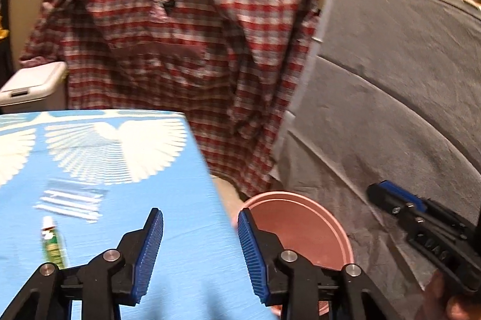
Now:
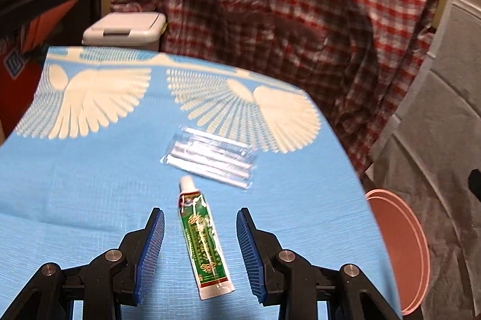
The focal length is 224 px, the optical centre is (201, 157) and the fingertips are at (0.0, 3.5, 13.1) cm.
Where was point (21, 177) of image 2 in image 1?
out of view
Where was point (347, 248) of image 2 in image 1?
[182, 264]
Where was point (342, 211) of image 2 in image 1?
[183, 229]
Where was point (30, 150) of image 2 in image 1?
out of view
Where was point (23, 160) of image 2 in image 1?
out of view
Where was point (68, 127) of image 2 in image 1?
out of view
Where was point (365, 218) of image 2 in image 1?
[213, 232]
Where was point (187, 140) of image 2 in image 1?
[54, 187]
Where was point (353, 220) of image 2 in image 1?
[194, 236]
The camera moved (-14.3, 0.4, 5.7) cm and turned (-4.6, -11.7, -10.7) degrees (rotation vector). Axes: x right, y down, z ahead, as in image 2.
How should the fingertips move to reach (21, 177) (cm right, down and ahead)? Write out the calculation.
Same point in image 1: out of view, so can't triangulate
Estimated depth ≈ 17.4 cm
Right of the camera ≈ -18.5 cm
Down from the camera ≈ 2.0 cm
From the fingertips = (right, down, depth) - fingertips = (-18.5, 2.0, 17.4) - (0.0, 3.5, 13.1) = (-18.5, -1.5, 4.3) cm
Between the fingers? no
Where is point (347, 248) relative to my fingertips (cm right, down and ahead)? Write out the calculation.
Same point in image 1: (182, 264)
Lens distortion: too large to triangulate
Estimated depth ≈ 18.8 cm
Right of the camera ≈ 15.6 cm
Down from the camera ≈ 9.7 cm
From the fingertips = (right, down, depth) - fingertips = (15.6, 9.7, 18.8) - (0.0, 3.5, 13.1) = (15.6, 6.2, 5.7) cm
Between the fingers? no
